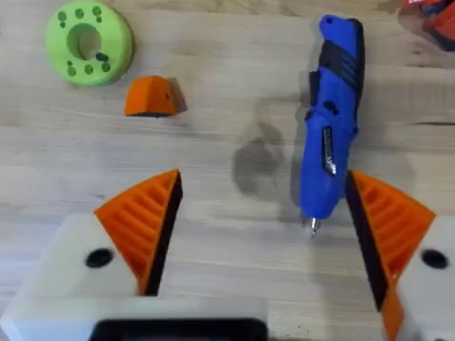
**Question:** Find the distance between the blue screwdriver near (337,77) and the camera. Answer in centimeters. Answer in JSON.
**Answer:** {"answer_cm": 33.6}

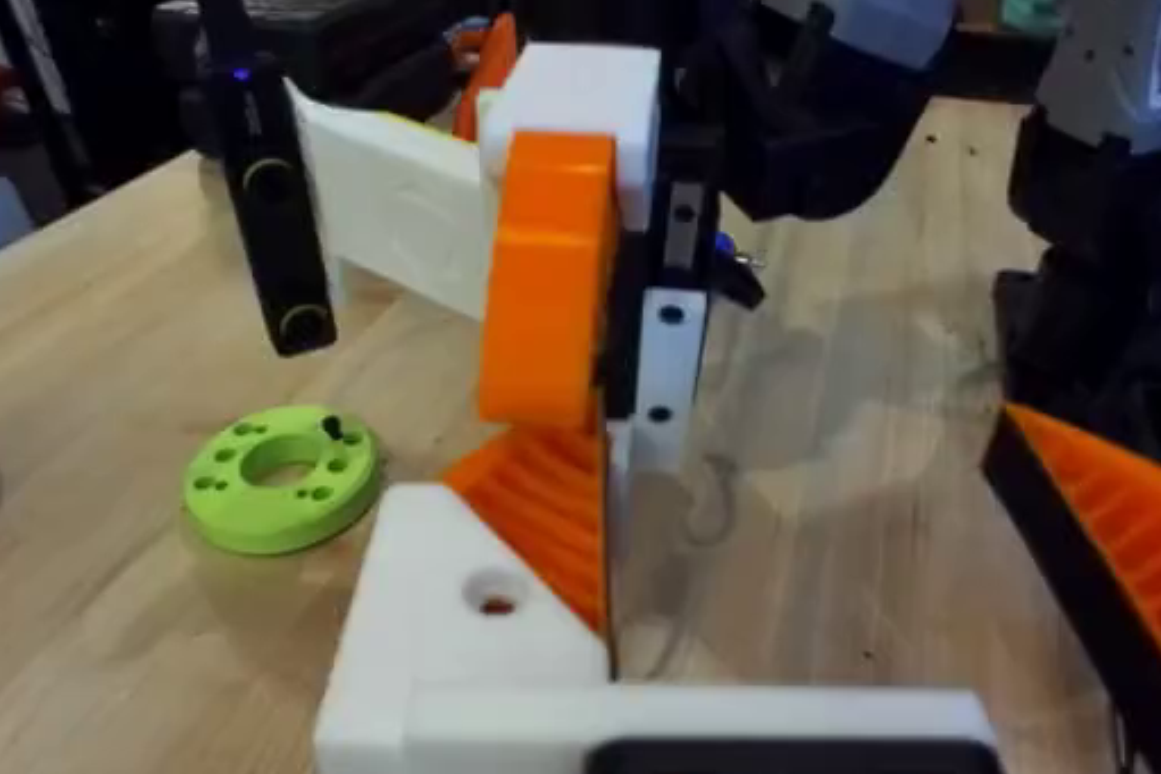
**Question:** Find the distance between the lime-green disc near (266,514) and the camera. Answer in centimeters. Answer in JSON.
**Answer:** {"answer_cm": 37.0}

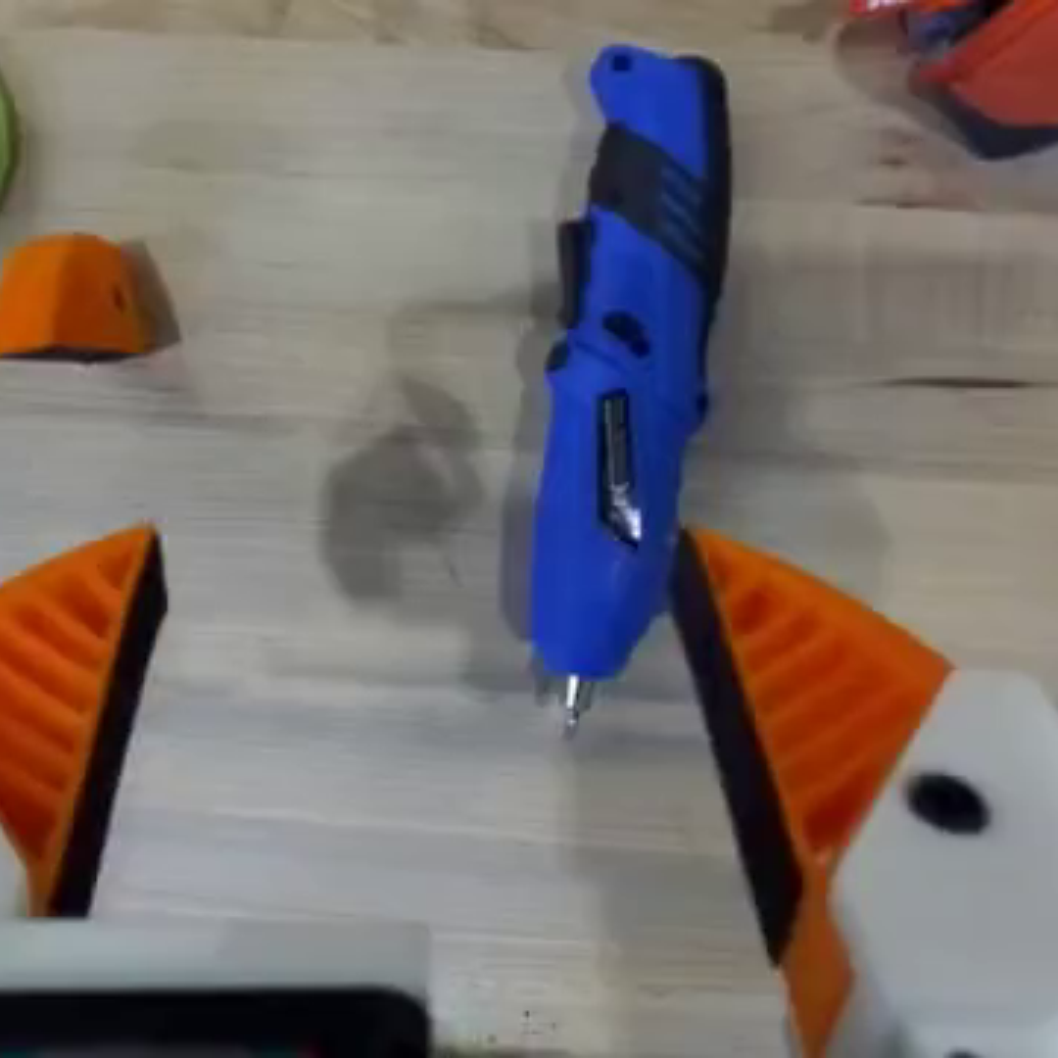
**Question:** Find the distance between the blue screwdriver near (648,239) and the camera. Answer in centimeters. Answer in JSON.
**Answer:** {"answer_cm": 33.6}

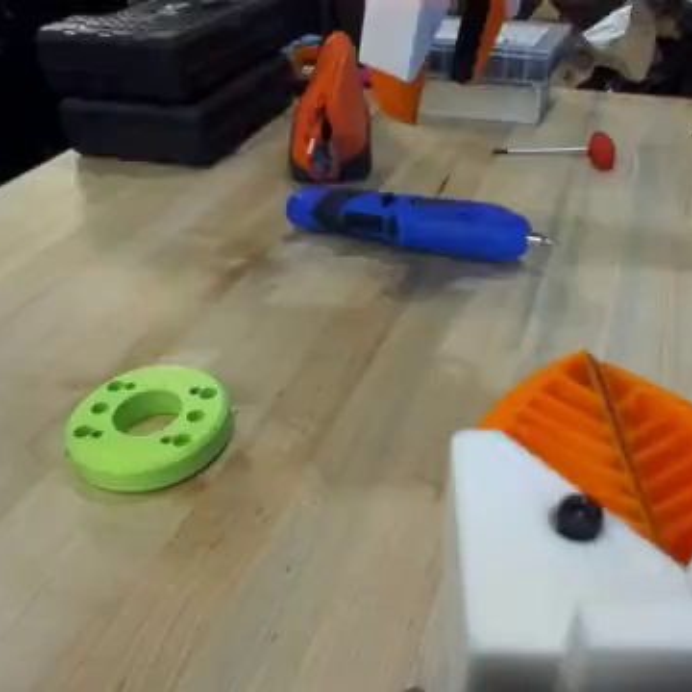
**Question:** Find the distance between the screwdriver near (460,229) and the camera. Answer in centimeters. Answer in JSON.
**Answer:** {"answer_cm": 53.8}

